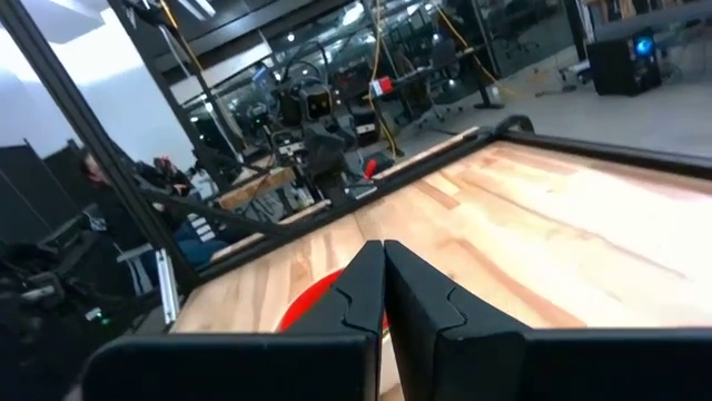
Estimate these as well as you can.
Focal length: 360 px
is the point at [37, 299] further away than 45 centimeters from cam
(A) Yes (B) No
A
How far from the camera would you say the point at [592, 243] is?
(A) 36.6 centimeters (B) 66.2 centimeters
A
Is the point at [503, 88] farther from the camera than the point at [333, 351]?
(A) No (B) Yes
B
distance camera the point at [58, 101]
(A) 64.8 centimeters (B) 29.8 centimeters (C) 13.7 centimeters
A
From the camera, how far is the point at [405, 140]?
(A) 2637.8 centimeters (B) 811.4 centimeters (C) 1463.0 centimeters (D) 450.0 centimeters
D
